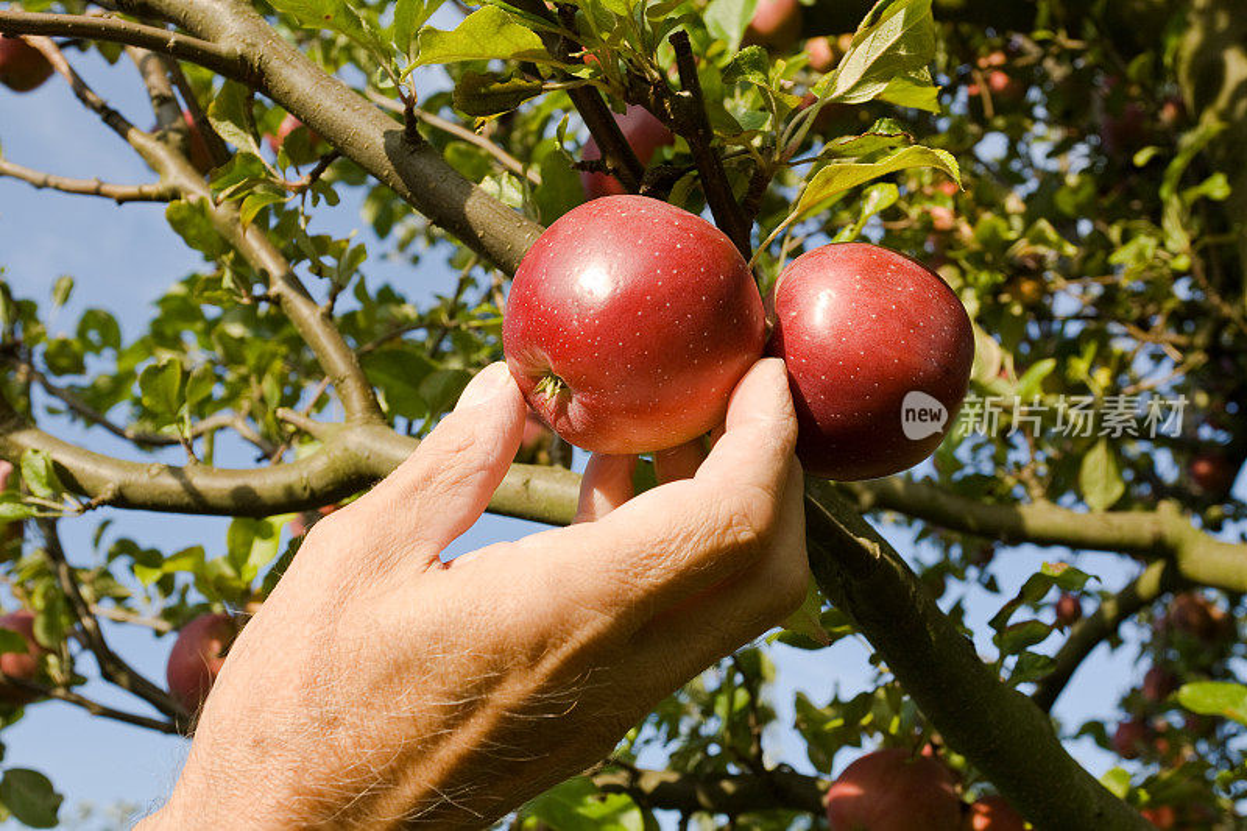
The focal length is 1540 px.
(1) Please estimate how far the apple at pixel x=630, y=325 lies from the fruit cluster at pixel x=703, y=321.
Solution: The distance separating the apple at pixel x=630, y=325 and the fruit cluster at pixel x=703, y=321 is roughly 0.8 inches.
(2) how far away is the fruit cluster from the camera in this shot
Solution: Along the camera's viewing axis, the fruit cluster is 17.3 inches out.
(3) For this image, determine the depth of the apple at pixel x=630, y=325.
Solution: The picture puts the apple at pixel x=630, y=325 at a depth of 17.2 inches.
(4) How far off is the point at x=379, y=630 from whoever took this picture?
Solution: The camera sees the point at x=379, y=630 at a depth of 16.9 inches.
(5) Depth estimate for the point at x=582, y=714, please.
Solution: The distance between the camera and the point at x=582, y=714 comes out to 17.0 inches.
